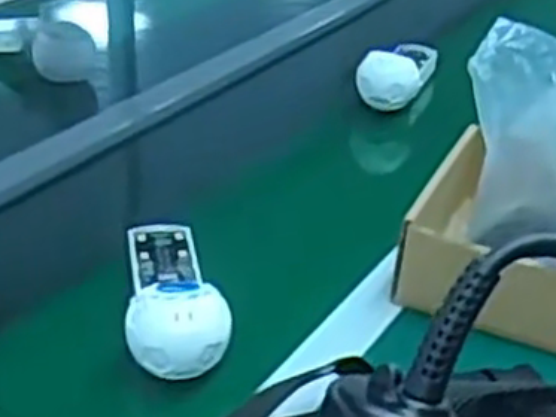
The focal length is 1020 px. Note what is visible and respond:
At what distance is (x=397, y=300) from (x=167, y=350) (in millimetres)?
181

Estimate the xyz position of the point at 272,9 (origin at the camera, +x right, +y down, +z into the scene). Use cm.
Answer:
(-1.1, -39.8, 205.4)

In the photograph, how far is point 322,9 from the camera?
1982 millimetres

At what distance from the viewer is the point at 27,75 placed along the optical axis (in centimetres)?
113.0

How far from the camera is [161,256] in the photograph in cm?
74.7

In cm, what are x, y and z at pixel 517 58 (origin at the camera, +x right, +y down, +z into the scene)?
(17.3, -10.8, 72.5)

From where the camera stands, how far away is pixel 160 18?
2037 millimetres

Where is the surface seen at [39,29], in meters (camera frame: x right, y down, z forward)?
(-0.250, -0.190, 1.105)

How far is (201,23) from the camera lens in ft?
6.749

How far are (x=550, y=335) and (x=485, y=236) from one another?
0.355 ft

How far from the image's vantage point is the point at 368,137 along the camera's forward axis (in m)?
1.098

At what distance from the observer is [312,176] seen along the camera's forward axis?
5.496 ft

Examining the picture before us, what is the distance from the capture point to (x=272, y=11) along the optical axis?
205.5 centimetres

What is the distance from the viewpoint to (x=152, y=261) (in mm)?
741
